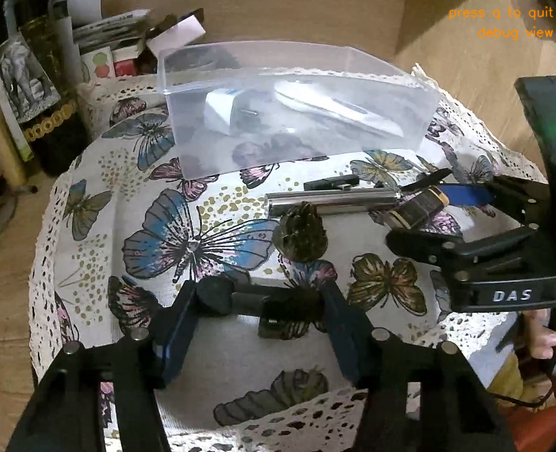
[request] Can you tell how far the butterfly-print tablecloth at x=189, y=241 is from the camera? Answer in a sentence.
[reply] The butterfly-print tablecloth at x=189, y=241 is at a depth of 0.140 m.
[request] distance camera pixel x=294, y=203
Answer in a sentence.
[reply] The estimated depth of pixel x=294, y=203 from the camera is 0.153 m.
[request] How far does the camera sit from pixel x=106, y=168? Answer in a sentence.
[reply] Measured from the camera, pixel x=106, y=168 is 0.172 m away.
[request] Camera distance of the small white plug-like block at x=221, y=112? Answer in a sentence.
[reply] Along the camera's viewing axis, the small white plug-like block at x=221, y=112 is 0.137 m out.
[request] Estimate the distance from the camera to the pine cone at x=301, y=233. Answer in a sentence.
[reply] Looking through the camera, the pine cone at x=301, y=233 is about 0.136 m away.
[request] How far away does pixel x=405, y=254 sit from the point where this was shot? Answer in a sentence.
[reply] Pixel x=405, y=254 is at a depth of 0.141 m.
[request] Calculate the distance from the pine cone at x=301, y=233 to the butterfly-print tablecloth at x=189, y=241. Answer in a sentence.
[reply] The Euclidean distance from the pine cone at x=301, y=233 to the butterfly-print tablecloth at x=189, y=241 measures 0.066 m.
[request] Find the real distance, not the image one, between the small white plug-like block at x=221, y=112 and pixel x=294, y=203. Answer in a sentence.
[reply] The vector from the small white plug-like block at x=221, y=112 to pixel x=294, y=203 has a length of 0.073 m.
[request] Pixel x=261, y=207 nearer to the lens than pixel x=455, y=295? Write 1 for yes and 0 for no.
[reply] 0
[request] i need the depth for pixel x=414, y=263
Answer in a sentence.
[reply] The z-distance from the camera to pixel x=414, y=263 is 0.146 m.
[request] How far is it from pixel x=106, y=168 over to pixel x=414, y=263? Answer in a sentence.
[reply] The segment joining pixel x=106, y=168 and pixel x=414, y=263 has a length of 0.251 m.
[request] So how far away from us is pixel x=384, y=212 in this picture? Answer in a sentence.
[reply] Pixel x=384, y=212 sits 0.174 m from the camera.
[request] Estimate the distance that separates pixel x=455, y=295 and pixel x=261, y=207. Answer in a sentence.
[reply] A string stretched from pixel x=455, y=295 to pixel x=261, y=207 would measure 0.127 m.
